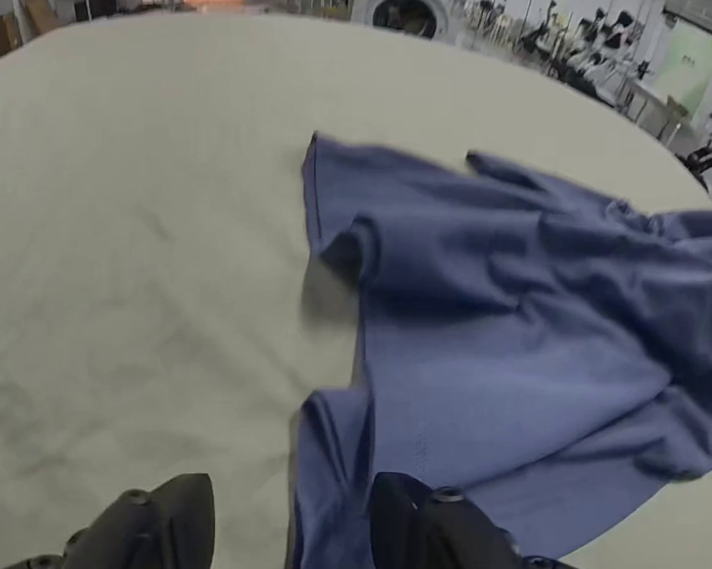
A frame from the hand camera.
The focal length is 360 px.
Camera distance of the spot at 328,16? About 4.488 m.
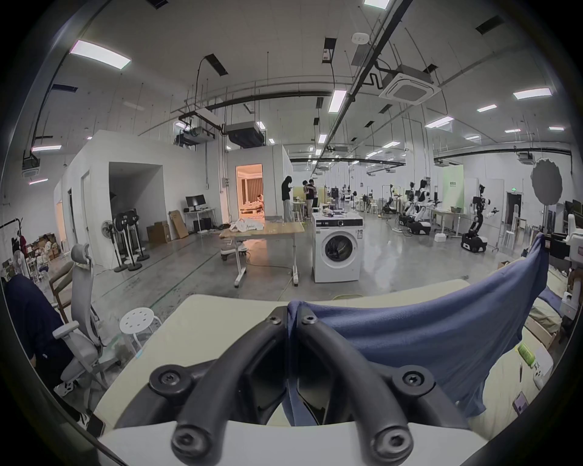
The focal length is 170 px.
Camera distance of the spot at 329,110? About 3.853 m.
